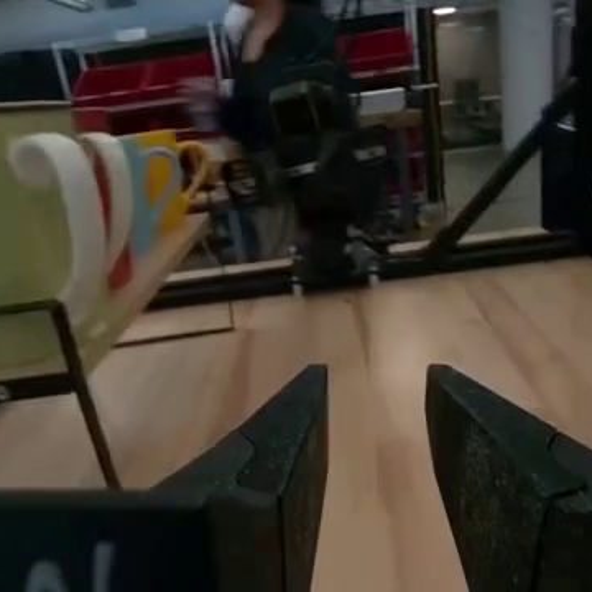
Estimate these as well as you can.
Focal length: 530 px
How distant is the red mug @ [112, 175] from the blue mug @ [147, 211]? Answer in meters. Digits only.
0.16
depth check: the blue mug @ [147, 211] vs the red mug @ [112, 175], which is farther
blue mug
